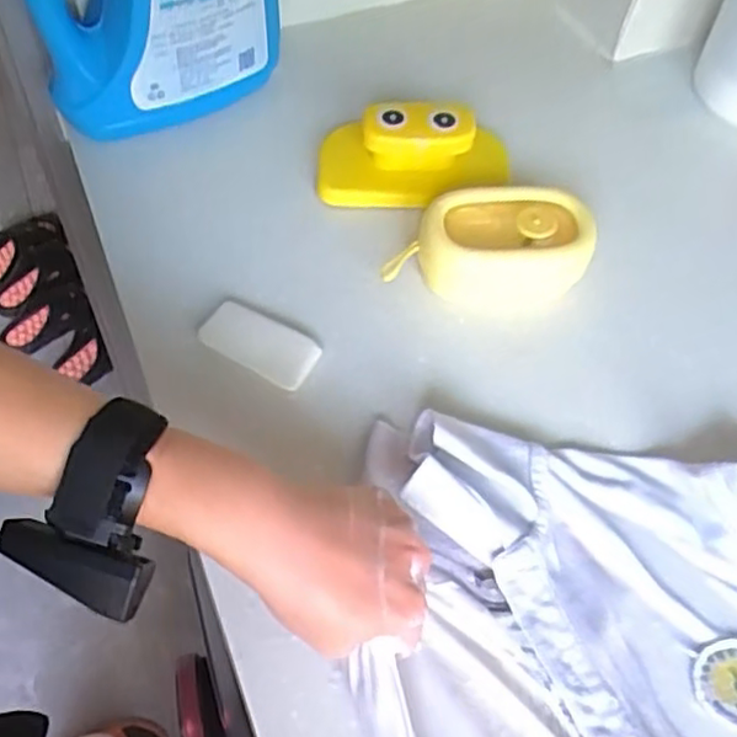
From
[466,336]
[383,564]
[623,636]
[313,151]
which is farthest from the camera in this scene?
[313,151]

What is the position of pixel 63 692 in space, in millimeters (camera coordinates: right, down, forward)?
(-507, 539, 1178)

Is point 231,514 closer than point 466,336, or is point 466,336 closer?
point 231,514

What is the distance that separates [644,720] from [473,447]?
15.4 cm

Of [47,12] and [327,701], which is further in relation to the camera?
[47,12]

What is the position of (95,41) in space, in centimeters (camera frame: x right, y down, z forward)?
(-19.7, -23.4, 54.3)

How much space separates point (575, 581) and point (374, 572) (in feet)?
0.40

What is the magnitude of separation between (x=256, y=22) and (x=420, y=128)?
14.7 centimetres

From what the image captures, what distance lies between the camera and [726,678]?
389 millimetres

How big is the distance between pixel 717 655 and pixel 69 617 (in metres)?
1.08

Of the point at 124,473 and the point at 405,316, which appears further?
the point at 405,316

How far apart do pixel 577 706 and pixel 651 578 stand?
0.09m

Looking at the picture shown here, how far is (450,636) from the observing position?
1.254ft

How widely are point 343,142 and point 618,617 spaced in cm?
35.9

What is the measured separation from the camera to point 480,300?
500mm

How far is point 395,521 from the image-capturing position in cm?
36.2

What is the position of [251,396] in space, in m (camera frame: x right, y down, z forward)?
(-0.074, 0.018, 0.471)

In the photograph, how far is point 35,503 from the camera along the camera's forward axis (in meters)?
1.21

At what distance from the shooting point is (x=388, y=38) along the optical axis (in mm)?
742

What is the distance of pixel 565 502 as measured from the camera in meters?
0.43

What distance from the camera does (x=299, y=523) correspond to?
335 millimetres

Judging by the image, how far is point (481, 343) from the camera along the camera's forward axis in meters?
0.49

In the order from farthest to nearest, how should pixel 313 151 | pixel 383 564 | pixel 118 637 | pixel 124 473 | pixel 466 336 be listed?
1. pixel 118 637
2. pixel 313 151
3. pixel 466 336
4. pixel 383 564
5. pixel 124 473
